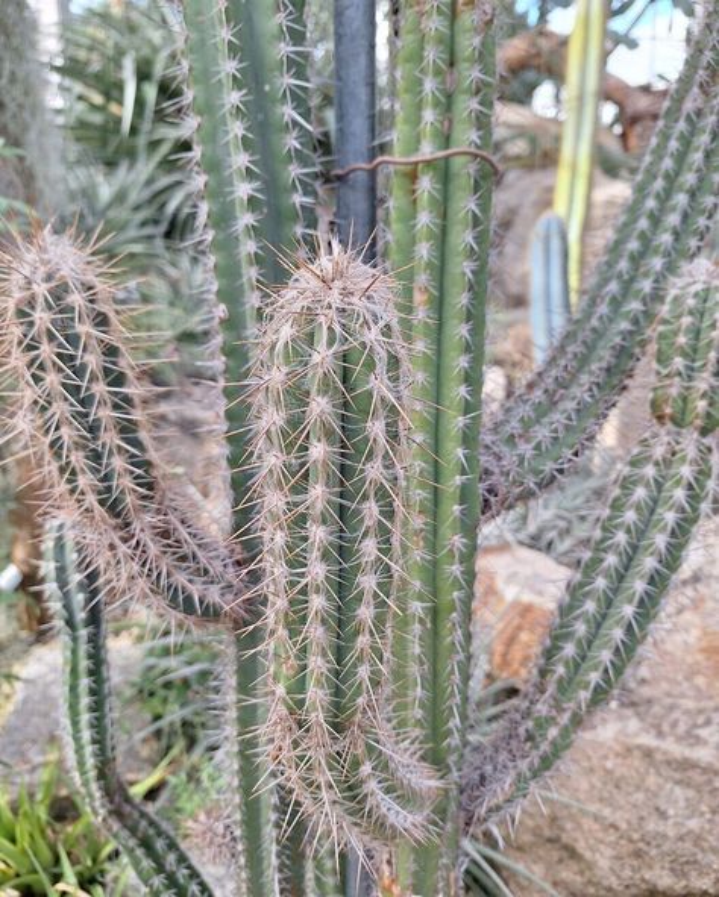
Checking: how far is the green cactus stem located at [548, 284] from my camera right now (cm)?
232.7 cm
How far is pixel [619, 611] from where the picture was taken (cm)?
120.6 cm
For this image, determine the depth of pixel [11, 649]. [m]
2.203 m
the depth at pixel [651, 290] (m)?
1.280 m
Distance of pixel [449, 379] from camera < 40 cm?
nope
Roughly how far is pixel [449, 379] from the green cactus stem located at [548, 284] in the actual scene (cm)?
127.5 cm
